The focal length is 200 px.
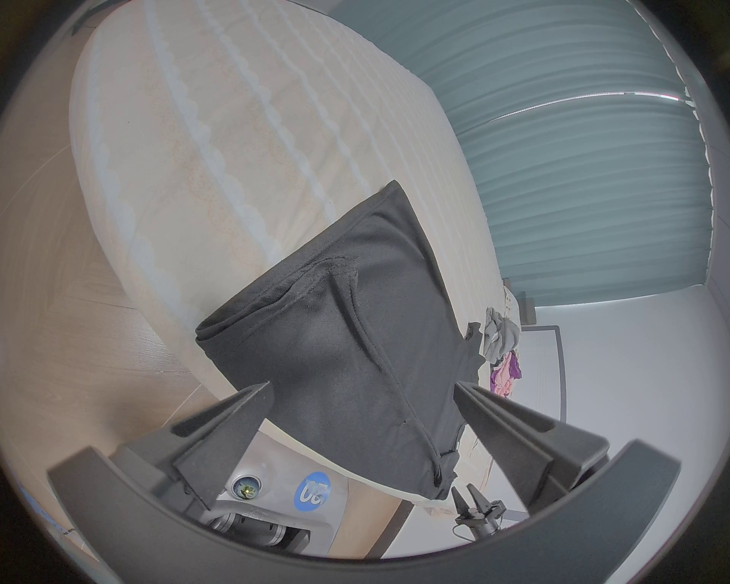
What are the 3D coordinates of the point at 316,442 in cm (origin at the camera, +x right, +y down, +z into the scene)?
(-4.3, 13.4, 14.8)

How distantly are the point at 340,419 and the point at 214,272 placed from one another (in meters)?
0.16

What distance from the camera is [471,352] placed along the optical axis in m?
0.47

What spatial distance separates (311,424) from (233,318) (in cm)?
11.0

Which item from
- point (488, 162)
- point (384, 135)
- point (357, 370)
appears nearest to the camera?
point (357, 370)

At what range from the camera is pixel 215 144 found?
4.18 inches

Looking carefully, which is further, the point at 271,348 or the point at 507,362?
the point at 507,362

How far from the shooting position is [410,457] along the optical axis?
0.24 meters

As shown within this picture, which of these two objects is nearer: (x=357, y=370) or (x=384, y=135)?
(x=357, y=370)

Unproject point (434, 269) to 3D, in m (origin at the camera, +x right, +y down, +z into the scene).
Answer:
(0.116, -0.038, 0.313)

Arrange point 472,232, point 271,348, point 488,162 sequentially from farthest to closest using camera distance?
point 488,162
point 472,232
point 271,348

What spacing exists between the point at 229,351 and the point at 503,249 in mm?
1945

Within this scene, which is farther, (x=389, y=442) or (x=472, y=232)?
(x=472, y=232)

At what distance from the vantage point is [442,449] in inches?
13.05

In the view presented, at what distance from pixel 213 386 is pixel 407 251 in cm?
25.4

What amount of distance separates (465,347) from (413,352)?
0.824 feet

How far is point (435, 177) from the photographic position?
0.43 meters

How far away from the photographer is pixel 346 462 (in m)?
0.17

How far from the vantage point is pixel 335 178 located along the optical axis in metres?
0.19

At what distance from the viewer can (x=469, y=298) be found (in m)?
0.51

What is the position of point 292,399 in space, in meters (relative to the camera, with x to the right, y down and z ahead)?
(-0.056, 0.084, 0.138)

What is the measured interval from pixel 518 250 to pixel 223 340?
6.468 ft

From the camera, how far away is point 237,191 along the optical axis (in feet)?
0.40
